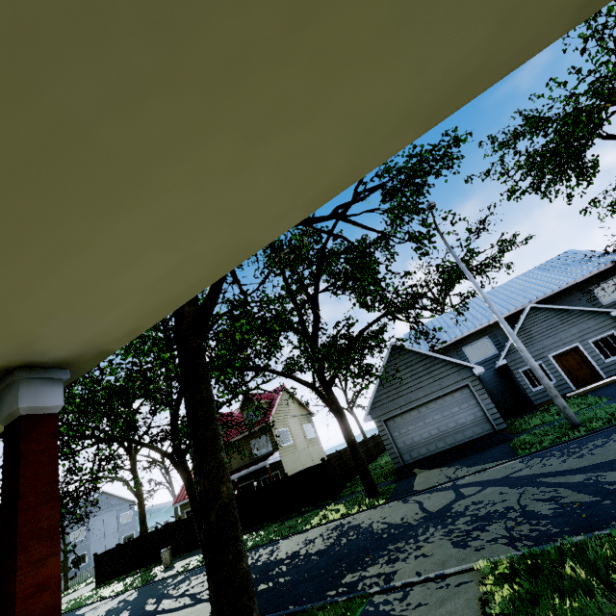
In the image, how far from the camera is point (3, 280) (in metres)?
0.91

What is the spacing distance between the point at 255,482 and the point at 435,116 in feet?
95.3

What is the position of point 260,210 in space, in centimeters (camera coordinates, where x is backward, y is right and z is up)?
(-104, -16, 33)

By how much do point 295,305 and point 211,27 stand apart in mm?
16875

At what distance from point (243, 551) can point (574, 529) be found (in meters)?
5.92

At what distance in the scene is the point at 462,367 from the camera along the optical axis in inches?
645

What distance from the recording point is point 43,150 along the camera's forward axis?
0.66 metres

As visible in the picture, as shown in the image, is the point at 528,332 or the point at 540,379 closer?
the point at 540,379

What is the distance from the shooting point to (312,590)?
23.9ft

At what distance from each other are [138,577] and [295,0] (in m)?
28.8

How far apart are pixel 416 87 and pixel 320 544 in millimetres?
13165

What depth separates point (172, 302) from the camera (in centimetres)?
131

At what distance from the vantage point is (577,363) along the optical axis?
18234 mm

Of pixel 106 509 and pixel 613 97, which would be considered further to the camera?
pixel 106 509

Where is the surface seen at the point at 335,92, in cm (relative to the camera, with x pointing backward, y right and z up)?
(-79, 7, 55)

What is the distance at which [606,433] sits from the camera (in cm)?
961

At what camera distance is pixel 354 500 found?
14.9 m

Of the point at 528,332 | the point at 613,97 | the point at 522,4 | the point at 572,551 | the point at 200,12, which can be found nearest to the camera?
the point at 200,12

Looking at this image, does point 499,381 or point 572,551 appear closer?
point 572,551

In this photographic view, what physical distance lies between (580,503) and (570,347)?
1621 centimetres

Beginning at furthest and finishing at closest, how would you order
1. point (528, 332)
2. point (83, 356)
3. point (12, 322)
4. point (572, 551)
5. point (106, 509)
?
point (106, 509), point (528, 332), point (572, 551), point (83, 356), point (12, 322)

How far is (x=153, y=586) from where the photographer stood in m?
15.6

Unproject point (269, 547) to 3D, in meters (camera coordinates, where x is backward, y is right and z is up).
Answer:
(-13.48, -1.66, -10.47)
